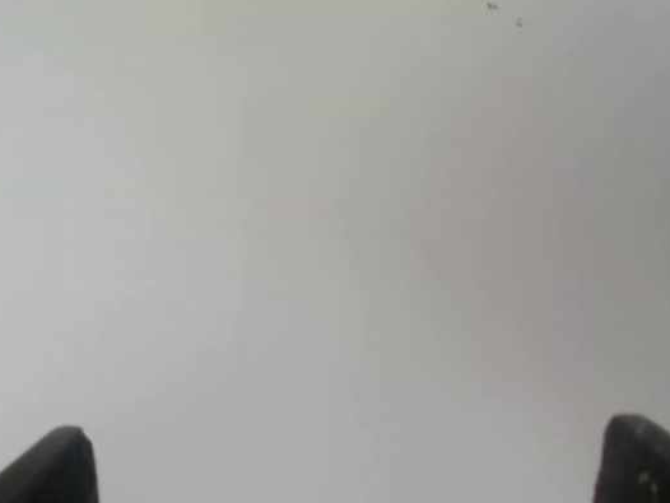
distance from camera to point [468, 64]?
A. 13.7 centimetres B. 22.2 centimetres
B.
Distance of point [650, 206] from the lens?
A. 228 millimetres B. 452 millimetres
A.
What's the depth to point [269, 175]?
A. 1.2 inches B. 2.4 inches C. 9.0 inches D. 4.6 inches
C.
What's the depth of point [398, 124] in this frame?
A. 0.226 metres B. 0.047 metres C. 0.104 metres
A.
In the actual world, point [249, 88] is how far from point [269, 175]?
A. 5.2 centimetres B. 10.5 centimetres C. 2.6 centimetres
C.
